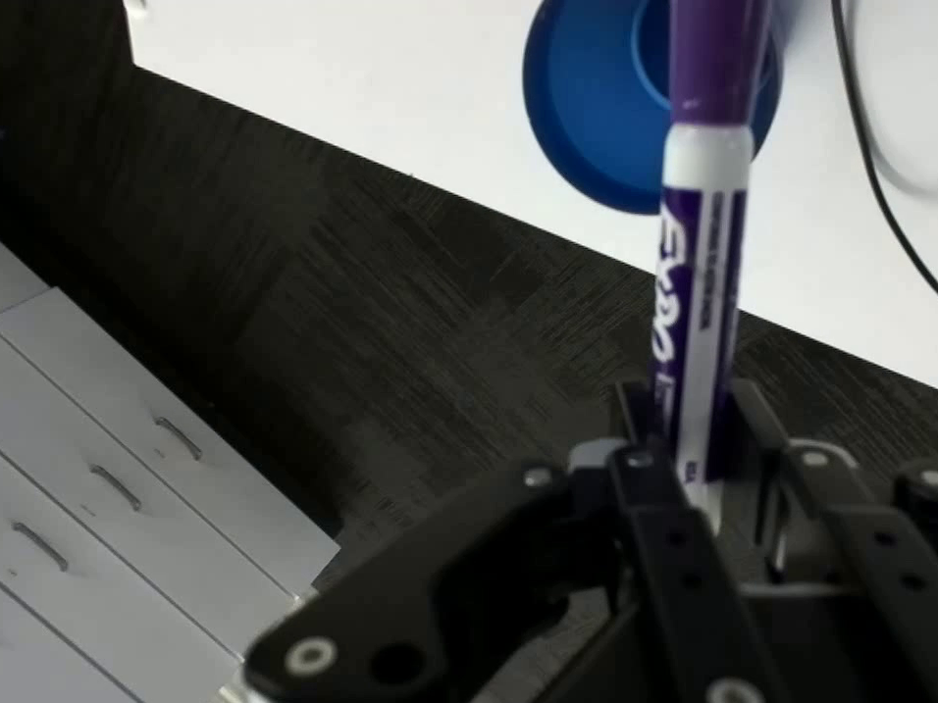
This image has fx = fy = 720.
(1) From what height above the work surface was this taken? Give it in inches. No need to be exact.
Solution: 12 inches
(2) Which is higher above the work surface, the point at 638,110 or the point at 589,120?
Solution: the point at 589,120
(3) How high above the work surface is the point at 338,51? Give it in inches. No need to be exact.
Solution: 0 inches
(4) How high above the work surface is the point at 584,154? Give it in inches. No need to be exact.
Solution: 3 inches
